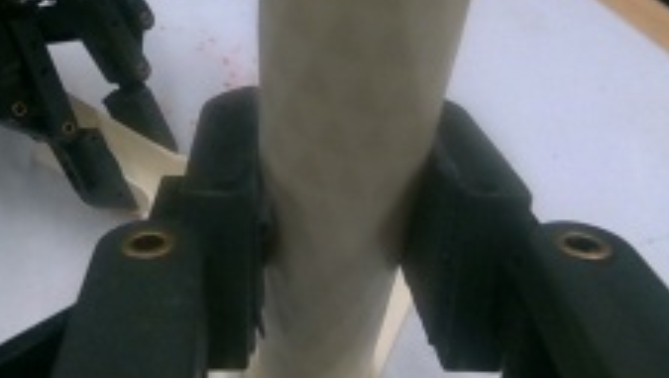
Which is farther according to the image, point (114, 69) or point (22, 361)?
point (114, 69)

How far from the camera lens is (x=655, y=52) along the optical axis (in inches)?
18.22

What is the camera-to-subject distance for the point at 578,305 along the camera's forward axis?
0.065 m

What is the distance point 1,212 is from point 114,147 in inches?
2.16

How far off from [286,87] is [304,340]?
5.1cm

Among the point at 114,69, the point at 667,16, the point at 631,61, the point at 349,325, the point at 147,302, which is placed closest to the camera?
the point at 147,302

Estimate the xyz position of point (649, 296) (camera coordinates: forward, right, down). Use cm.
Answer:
(6.7, 3.0, 1.0)

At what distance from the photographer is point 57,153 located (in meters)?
0.245

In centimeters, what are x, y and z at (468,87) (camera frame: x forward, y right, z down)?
(39.4, 8.0, -6.1)

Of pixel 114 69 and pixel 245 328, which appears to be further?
pixel 114 69

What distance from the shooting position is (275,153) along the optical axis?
8.5 centimetres

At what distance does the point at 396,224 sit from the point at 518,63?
0.357 m

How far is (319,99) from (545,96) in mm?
352

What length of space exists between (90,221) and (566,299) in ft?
0.799

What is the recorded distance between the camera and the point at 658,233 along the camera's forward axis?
32.9 centimetres

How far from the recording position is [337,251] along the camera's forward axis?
9.3 centimetres

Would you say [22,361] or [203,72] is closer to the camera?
[22,361]

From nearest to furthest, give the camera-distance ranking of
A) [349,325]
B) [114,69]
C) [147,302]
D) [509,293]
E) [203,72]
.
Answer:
[147,302], [509,293], [349,325], [114,69], [203,72]

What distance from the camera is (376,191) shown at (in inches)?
3.36

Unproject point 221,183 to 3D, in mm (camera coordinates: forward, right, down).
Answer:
(78, -14, -1)

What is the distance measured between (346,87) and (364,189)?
0.053 ft

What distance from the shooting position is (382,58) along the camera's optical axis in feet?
0.232

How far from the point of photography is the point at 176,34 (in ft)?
1.265
